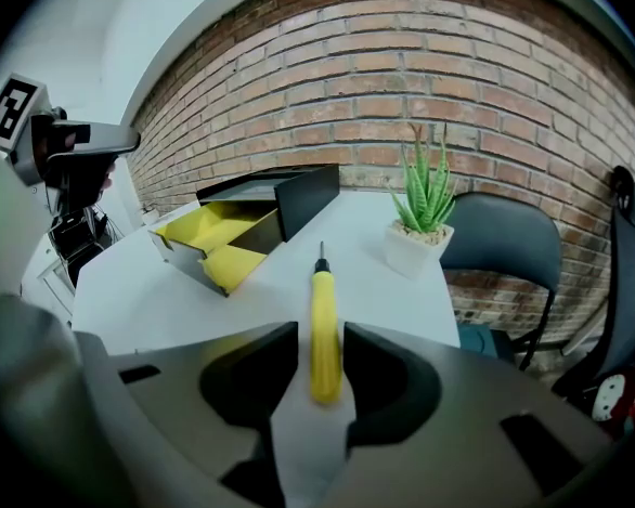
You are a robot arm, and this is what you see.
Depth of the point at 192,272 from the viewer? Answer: The camera is 6.2 inches from the point at 192,272.
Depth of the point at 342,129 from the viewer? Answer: The camera is 13.2 inches from the point at 342,129.
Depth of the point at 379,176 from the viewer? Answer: The camera is 14.6 inches from the point at 379,176.
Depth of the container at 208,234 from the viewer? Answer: The camera is 10.3 inches from the container at 208,234.
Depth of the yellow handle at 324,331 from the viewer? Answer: The camera is 4.2 inches from the yellow handle at 324,331.
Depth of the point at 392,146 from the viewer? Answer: The camera is 12.5 inches from the point at 392,146.
